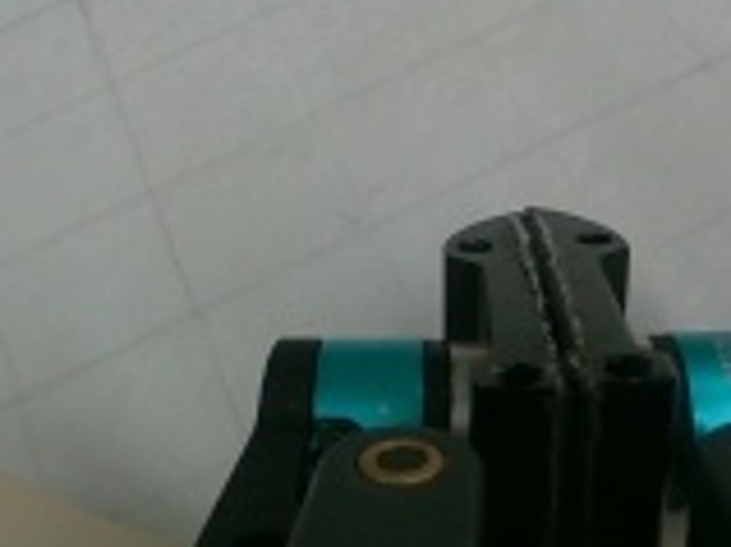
Operator: By how much does the camera's distance to the point at (397, 98) exceed its distance to the point at (655, 415)?
Robot: 6.2 centimeters.
Operator: Kindly provide the distance between the point at (655, 415) and the point at (80, 34).
Robot: 11.0 centimeters.
Operator: Need the farther of the point at (328, 379) and the point at (503, 43) from the camera.
Robot: The point at (503, 43).
Operator: I'd like to know the distance between the point at (719, 259) and the point at (328, 379).
Robot: 5.7 centimeters.
Operator: What is the depth value of the point at (80, 34)?
Robot: 14.9 centimeters.
Operator: What depth does the camera see the point at (719, 259) at?
Robot: 11.3 centimeters.
Operator: Less than 20 centimeters between the lens and the point at (489, 112)?
Robot: Yes.
